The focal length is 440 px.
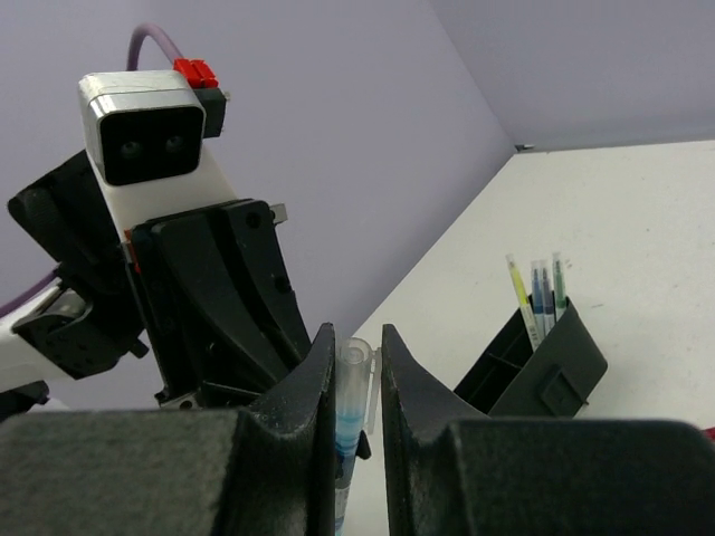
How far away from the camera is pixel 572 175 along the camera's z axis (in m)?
0.709

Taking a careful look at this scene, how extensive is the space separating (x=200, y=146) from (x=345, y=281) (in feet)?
2.084

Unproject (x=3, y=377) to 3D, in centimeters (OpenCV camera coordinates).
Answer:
(-26.3, 7.5, 31.5)

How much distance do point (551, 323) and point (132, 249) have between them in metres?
0.368

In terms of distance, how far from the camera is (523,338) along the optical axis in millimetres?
442

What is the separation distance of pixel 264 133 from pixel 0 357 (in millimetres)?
509

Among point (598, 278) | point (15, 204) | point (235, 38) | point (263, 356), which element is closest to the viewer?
point (263, 356)

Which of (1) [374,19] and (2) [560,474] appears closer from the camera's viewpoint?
(2) [560,474]

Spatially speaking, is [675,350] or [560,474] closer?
[560,474]

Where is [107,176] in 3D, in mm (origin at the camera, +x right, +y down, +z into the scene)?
(-105, -40, 177)

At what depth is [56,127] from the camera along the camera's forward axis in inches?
23.11

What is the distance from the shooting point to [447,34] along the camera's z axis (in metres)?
0.818

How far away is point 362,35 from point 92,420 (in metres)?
0.833

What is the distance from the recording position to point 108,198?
18.5cm

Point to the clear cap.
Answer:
(358, 381)

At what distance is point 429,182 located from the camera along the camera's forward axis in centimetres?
86.4

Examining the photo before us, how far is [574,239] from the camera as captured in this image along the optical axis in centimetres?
60.2

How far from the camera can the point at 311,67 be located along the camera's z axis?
72.4 centimetres
